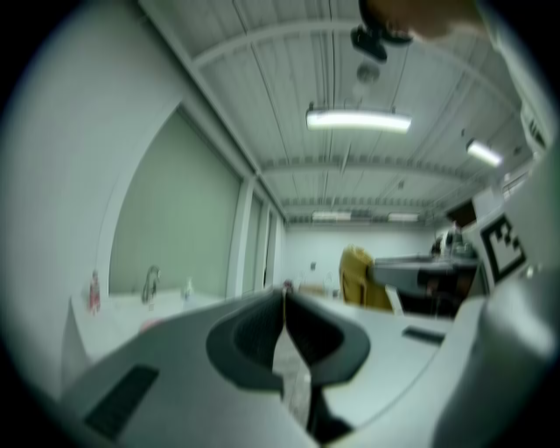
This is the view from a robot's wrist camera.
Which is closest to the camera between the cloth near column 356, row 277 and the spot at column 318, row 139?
the cloth near column 356, row 277

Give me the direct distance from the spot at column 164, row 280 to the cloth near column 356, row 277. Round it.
approx. 1.5 metres

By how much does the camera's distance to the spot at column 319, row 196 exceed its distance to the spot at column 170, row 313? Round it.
approx. 2.8 metres

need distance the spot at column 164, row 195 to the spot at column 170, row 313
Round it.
approx. 1.0 metres

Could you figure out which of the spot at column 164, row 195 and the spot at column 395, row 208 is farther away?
the spot at column 395, row 208

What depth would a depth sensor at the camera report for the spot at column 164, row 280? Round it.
approx. 0.9 metres

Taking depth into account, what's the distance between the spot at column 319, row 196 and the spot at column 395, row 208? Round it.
approx. 2.3 metres

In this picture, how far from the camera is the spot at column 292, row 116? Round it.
approx. 1.5 metres

